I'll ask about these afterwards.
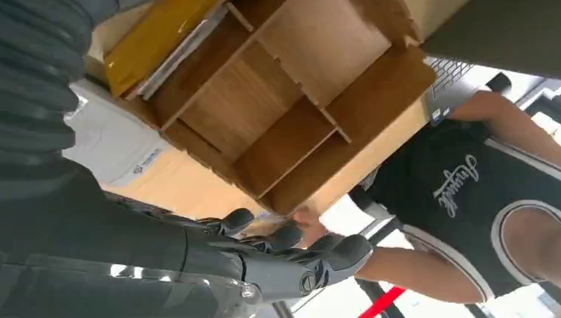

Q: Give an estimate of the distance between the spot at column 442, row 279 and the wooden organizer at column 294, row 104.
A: Approximately 0.652 meters.
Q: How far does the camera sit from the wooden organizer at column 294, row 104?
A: Roughly 0.299 meters from the viewpoint.
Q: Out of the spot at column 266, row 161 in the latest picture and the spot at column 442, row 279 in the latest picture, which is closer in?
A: The spot at column 266, row 161 in the latest picture is in front.
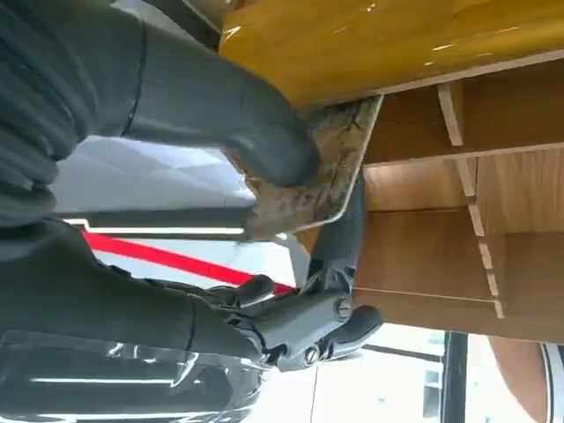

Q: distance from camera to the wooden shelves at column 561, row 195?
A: I'd say 0.175 meters.
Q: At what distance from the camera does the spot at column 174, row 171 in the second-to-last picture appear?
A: Somewhere near 0.366 meters.
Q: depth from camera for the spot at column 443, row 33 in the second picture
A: Estimated at 0.103 meters.
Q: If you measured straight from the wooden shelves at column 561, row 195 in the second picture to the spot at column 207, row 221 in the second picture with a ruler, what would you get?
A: Around 3.484 meters.
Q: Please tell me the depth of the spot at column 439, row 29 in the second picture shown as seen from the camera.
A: 0.104 meters from the camera.
